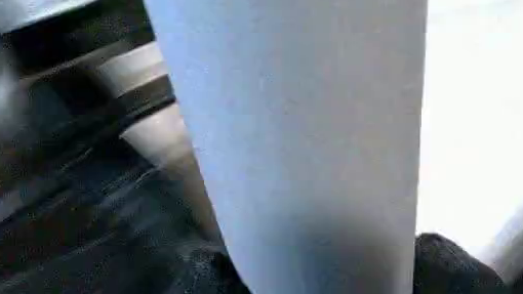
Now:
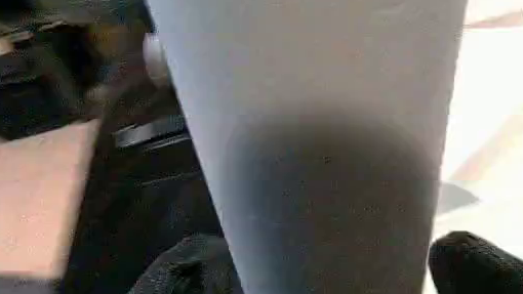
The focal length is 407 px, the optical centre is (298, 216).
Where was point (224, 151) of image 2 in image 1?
moved
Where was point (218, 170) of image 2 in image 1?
moved
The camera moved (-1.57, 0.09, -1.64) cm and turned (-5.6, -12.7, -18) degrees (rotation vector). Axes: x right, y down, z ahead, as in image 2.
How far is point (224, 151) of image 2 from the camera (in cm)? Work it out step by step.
In image 1: it moved, so can't triangulate
Depth by eye ≈ 6.4 cm
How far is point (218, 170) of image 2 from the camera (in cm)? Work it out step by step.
In image 1: it moved, so can't triangulate
Depth by eye ≈ 6.8 cm
